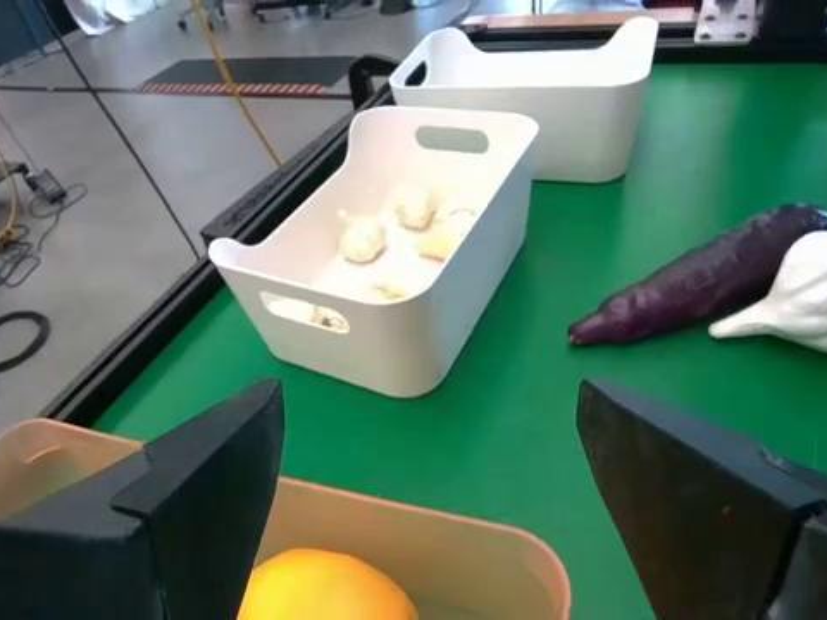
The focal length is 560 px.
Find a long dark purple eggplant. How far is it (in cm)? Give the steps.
Position in the image: (719, 278)
Endpoints: (687, 254), (721, 316)
Size in the image = sqrt((721 - 687)**2 + (316 - 254)**2) = 71 px
Actual size ~ 3.9 cm
Depth = focal length * actual size / size in the image = 560 * 3.9 / 71 = 30.8 cm
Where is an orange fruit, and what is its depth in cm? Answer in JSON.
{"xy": [314, 584], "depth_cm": 20.1}
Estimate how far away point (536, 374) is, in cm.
31.7
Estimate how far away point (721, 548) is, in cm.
6.9
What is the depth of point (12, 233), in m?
2.443
